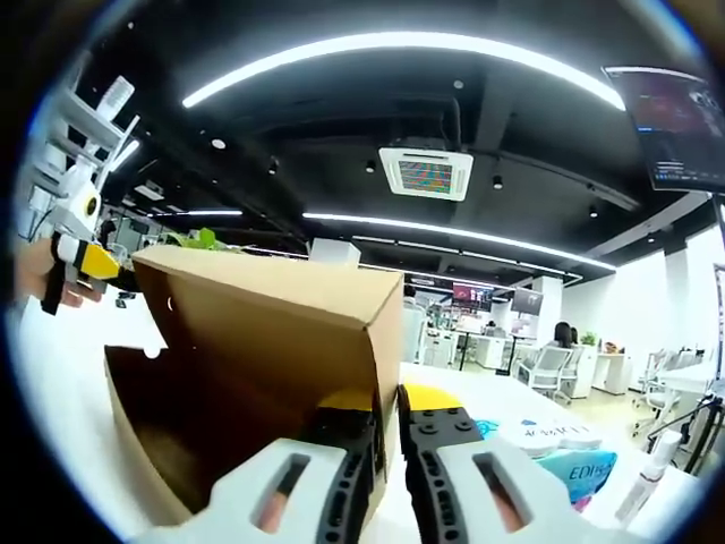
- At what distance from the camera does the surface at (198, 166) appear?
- About 2872mm
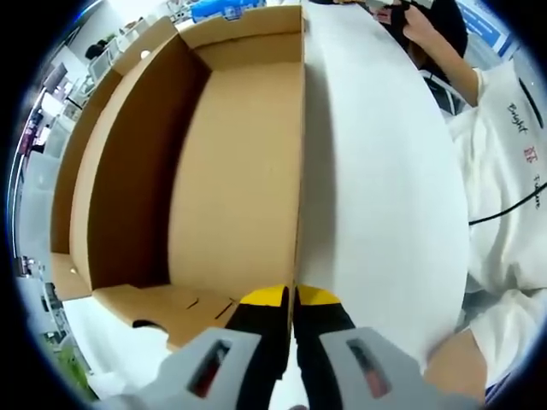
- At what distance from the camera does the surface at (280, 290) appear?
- About 93mm
